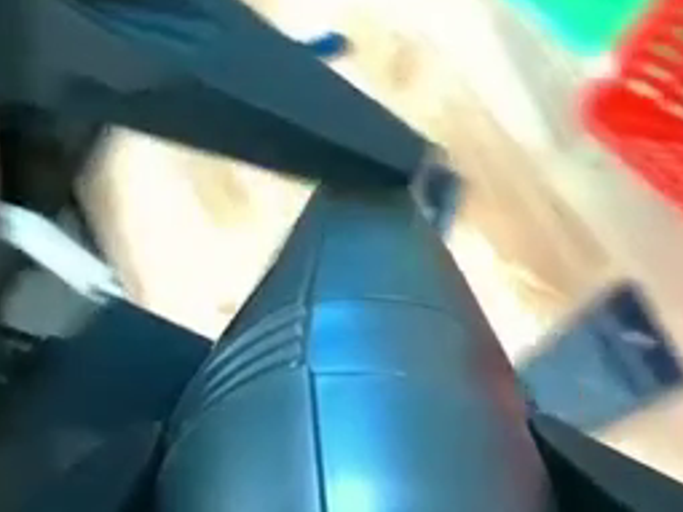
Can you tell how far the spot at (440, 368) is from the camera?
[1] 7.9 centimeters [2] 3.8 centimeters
1
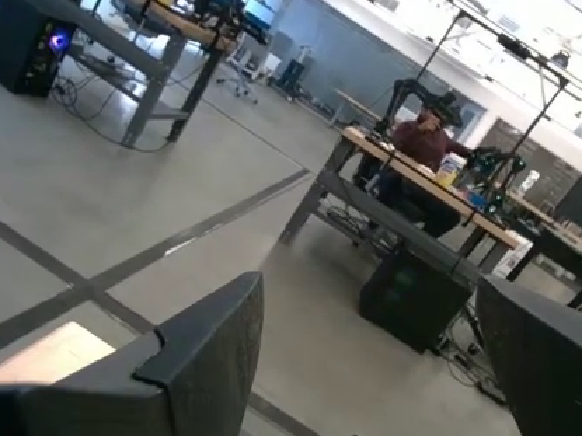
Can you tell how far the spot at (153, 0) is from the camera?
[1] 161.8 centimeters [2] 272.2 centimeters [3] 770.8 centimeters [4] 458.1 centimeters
2
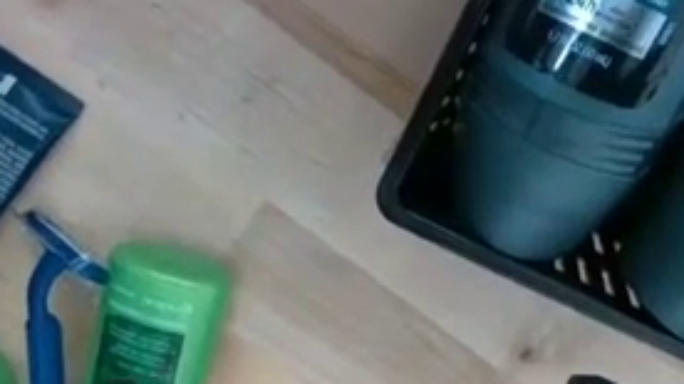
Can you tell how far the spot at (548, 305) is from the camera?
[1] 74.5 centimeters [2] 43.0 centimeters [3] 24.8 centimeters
3
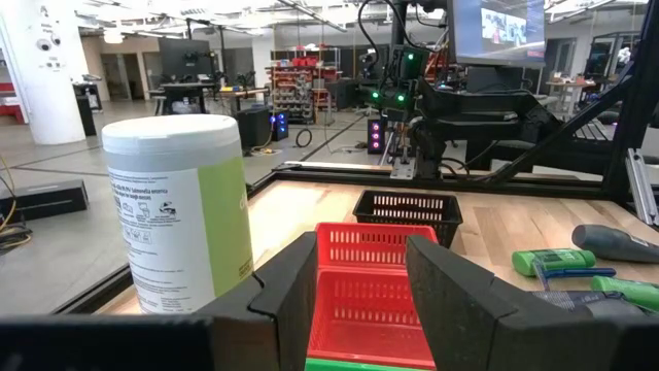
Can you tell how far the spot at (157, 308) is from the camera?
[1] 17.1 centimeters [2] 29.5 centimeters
2
